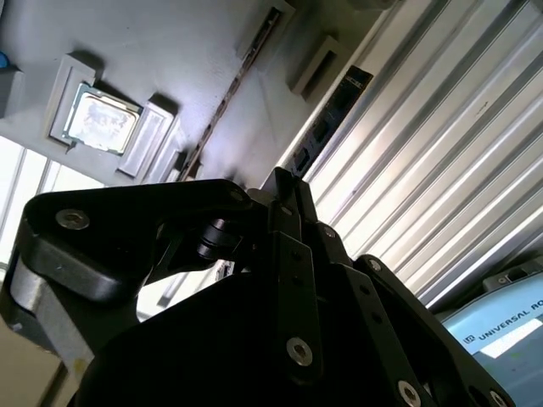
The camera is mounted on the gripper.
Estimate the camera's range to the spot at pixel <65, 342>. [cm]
That's 6.5 cm.
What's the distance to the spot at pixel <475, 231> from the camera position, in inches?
10.9 in.
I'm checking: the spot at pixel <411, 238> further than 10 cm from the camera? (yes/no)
yes
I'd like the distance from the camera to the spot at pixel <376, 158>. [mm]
It's 239 mm away.
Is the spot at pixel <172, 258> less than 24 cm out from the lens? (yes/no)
yes
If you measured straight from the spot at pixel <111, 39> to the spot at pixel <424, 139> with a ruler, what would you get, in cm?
Close to 20.8 cm.
